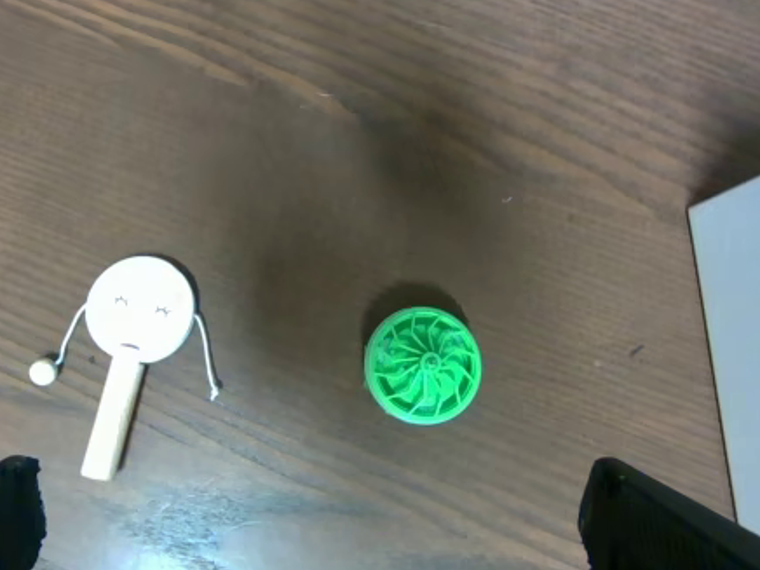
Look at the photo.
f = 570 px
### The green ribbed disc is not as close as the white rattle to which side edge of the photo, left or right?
left

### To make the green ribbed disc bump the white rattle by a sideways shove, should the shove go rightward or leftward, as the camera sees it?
leftward

